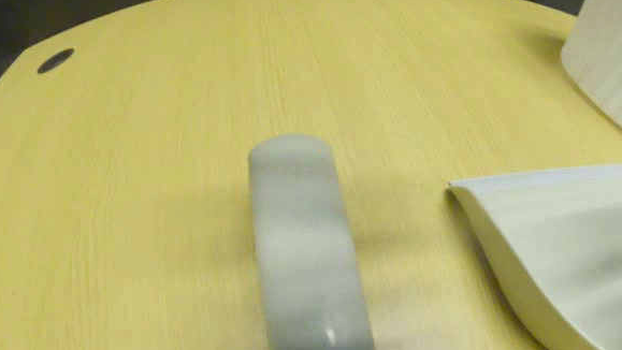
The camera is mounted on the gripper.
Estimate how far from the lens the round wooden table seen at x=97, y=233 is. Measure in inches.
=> About 7.2 inches.
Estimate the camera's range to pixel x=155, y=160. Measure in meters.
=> About 0.215 meters.
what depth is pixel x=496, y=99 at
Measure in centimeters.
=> I'd say 25.0 centimeters.
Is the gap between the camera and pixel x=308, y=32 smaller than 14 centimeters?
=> No
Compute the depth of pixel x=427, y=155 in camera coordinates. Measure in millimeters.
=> I'd say 208 millimeters.
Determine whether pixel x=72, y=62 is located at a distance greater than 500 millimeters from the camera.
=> No
